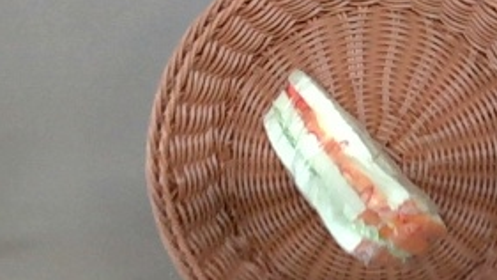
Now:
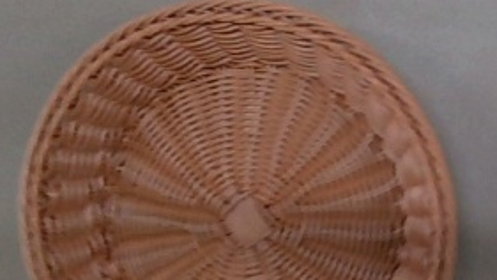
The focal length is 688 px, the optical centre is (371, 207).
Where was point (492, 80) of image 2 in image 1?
out of view
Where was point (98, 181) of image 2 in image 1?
[211, 160]
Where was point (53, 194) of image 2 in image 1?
[179, 180]
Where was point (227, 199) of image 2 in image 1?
hidden
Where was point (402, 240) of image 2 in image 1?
out of view
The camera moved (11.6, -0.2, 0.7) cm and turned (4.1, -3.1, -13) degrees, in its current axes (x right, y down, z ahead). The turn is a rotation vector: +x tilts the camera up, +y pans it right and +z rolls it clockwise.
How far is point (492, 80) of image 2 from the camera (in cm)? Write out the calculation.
Same point in image 1: out of view, so can't triangulate
Estimated depth ≈ 47.2 cm
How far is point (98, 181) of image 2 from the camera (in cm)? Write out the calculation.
Same point in image 1: (211, 160)
Lens distortion: small
Without the rotation = (211, 160) rotated by (-4.1, 3.1, 13) degrees = (259, 179)
Parallax in x = 259 - 98 = 161 px
Pixels from centre = 259 - 371 = -112 px
Depth = (focal length * move right - pixels from centre * move ahead) / parallax = (688 * 11.6 - (-112) * 0.7) / 161 = (7980.8 - (-78.4)) / 161 = 8059.2 / 161 = 50.1 cm
